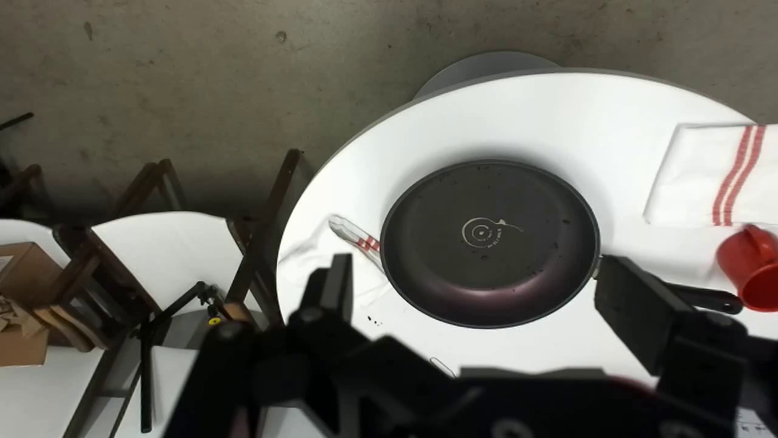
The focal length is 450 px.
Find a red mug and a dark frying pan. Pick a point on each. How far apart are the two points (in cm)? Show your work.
Red mug: pixel (746, 254), depth ≈ 61.7 cm
Dark frying pan: pixel (490, 233), depth ≈ 71.0 cm
Difference in the image plane ≈ 33.4 cm
Depth difference = 71.0 − 61.7 = 9.3 cm
Straight-line distance = √(difference in the image plane² + depth difference²) = √(33.4² + 9.3²) = 34.7 cm
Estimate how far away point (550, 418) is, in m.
0.084
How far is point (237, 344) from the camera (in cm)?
10.1
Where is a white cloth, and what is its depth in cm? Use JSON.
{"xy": [714, 190], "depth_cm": 60.0}
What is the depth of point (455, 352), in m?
0.887
